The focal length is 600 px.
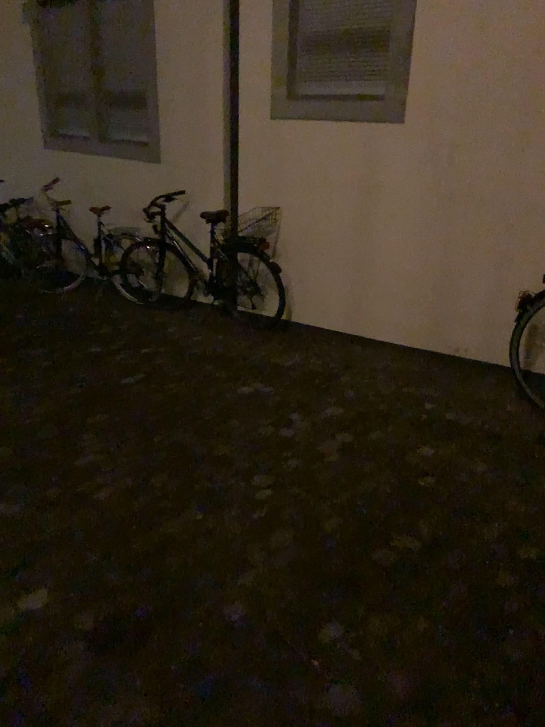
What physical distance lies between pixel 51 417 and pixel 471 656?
2.43 m

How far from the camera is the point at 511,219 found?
336 centimetres

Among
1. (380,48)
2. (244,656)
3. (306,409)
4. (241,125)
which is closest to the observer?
(244,656)

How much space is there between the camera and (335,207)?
13.7 feet

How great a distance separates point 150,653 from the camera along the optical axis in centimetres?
173

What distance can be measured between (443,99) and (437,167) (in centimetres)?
37

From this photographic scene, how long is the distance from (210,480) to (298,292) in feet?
7.45

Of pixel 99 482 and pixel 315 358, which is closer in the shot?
pixel 99 482

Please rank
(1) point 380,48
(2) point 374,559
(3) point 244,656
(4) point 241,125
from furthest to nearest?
(4) point 241,125 → (1) point 380,48 → (2) point 374,559 → (3) point 244,656

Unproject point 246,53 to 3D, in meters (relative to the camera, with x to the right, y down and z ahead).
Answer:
(-0.18, -2.21, 4.39)

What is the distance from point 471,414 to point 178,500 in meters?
1.63

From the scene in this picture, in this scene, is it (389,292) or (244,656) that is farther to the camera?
(389,292)

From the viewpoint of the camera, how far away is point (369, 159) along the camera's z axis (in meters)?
3.89

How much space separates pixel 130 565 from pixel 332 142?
3047mm

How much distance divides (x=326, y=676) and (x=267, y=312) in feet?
10.6

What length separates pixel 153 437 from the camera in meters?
3.04

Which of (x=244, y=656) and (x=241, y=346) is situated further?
(x=241, y=346)

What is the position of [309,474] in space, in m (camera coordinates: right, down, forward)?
(0.17, 0.53, 2.68)

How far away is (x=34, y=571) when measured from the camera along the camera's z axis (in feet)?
6.86

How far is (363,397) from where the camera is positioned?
3.45 m

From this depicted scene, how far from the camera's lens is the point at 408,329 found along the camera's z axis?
404 centimetres

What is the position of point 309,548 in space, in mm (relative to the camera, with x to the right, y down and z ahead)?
(137, 695, 2166)

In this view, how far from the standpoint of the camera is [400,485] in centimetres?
256
